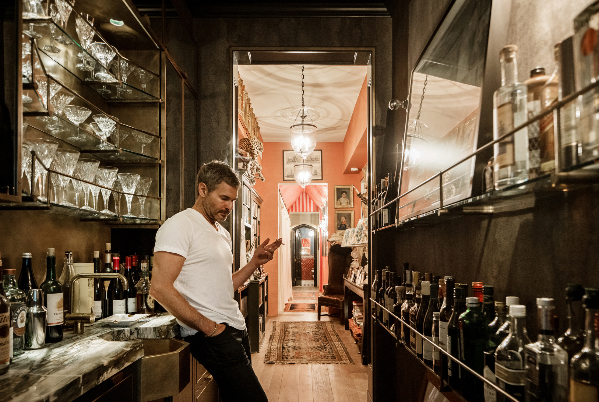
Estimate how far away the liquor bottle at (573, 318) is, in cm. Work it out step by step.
Endpoints: (582, 286), (569, 363)
True size: about 18.1 cm
Apparent size = sqrt((582 - 569)^2 + (363 - 286)^2) = 78 px
Focal length: about 410 px
Depth = focal length * true size / apparent size = 410 * 18.1 / 78 = 95.1 cm
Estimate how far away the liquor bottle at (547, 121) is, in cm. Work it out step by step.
Endpoints: (555, 45), (555, 168)
True size: about 28.2 cm
Apparent size = 168 - 45 = 123 px
Depth = focal length * true size / apparent size = 410 * 28.2 / 123 = 94.0 cm
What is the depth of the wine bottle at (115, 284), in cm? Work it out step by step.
Endpoints: (112, 257), (118, 313)
True size: about 33.2 cm
Apparent size = sqrt((118 - 112)^2 + (313 - 257)^2) = 56 px
Depth = focal length * true size / apparent size = 410 * 33.2 / 56 = 243.1 cm
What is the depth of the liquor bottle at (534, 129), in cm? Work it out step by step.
Endpoints: (539, 66), (529, 178)
True size: about 28.2 cm
Apparent size = sqrt((539 - 529)^2 + (178 - 66)^2) = 112 px
Depth = focal length * true size / apparent size = 410 * 28.2 / 112 = 103.2 cm
